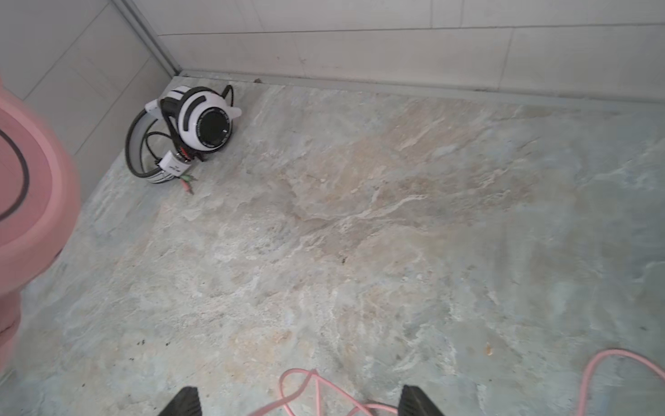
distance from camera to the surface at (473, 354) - 31.8 centimetres.
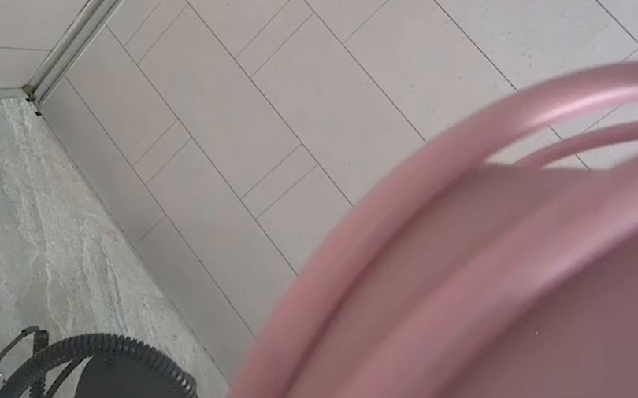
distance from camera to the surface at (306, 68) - 76.3 centimetres.
